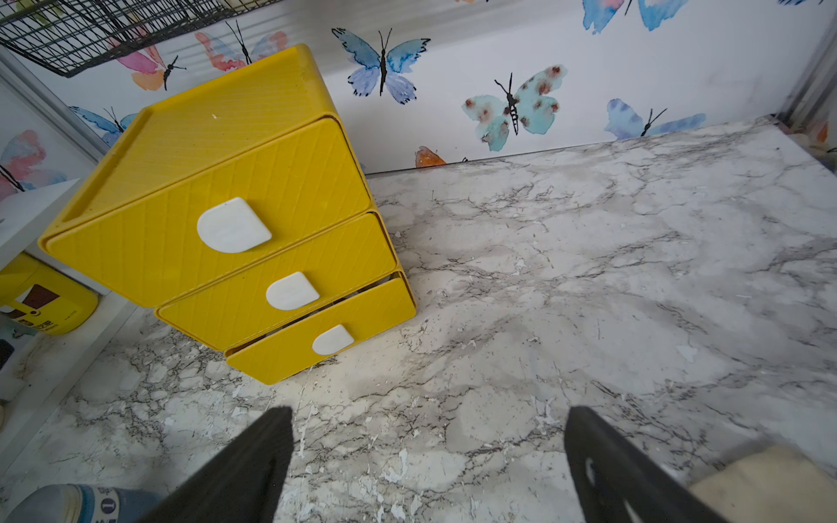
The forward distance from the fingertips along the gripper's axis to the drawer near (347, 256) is 16.4 cm.
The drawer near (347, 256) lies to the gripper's left.
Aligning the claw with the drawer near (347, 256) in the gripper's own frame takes 6.5 cm to the left and 2.3 cm down.
